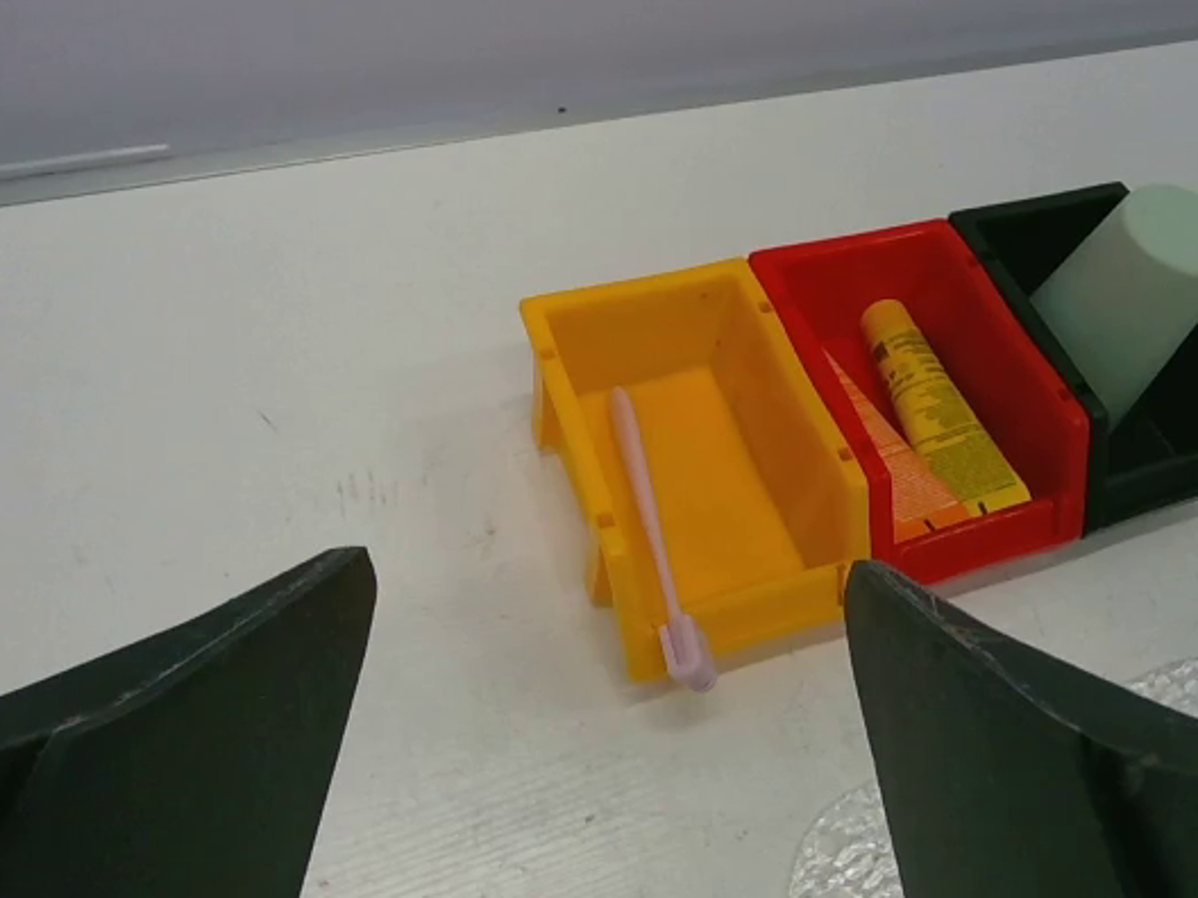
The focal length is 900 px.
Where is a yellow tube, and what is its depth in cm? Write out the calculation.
Pixel: (940, 422)
Endpoints: (905, 432), (960, 395)
Size in pixels = sqrt((960 - 905)**2 + (432 - 395)**2) = 66 px
Physical size ~ 3.4 cm
Distance = focal length * physical size / size in pixels = 900 * 3.4 / 66 = 46.4 cm
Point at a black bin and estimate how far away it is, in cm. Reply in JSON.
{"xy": [1192, 438], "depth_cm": 50.3}
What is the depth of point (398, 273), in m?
0.52
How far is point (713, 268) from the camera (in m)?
0.45
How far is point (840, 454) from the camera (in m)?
0.40
